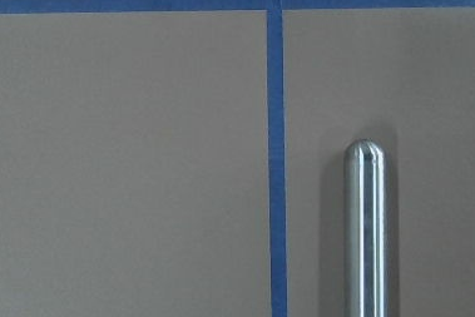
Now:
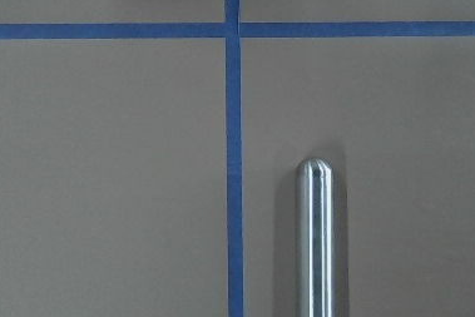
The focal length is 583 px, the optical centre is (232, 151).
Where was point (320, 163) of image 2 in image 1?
[371, 146]
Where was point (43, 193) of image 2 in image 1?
[71, 181]
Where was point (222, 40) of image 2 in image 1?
[262, 13]
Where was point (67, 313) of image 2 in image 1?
[99, 309]
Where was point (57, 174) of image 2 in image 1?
[85, 160]
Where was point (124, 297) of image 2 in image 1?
[160, 291]
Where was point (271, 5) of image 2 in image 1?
out of view
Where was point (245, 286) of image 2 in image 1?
[288, 278]
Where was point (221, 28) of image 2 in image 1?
out of view
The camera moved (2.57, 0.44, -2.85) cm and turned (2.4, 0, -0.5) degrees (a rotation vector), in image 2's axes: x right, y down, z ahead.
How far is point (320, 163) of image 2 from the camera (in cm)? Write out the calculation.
Match in image 1: (371, 146)
Lens distortion: small
With the camera's turn undone = (371, 146) rotated by (-2.4, 0, 0.5) degrees = (371, 172)
Shift in x = 371 - 320 = 51 px
Pixels from centre = 371 - 232 = 139 px
Depth = (focal length × move right - pixels from centre × move ahead) / shift = (583 × 2.57 - 139 × (-2.85)) / 51 = (1498.31 - (-396.15)) / 51 = 1894.46 / 51 = 37.1 cm
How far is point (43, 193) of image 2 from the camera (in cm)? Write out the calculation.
Match in image 1: (71, 181)
Lens distortion: small
With the camera's turn undone = (71, 181) rotated by (-2.4, 0, 0.5) degrees = (70, 204)
Shift in x = 70 - 43 = 27 px
Pixels from centre = 70 - 232 = -162 px
Depth = (focal length × move right - pixels from centre × move ahead) / shift = (583 × 2.57 - (-162) × (-2.85)) / 27 = (1498.31 - 461.7) / 27 = 1036.61 / 27 = 38.4 cm
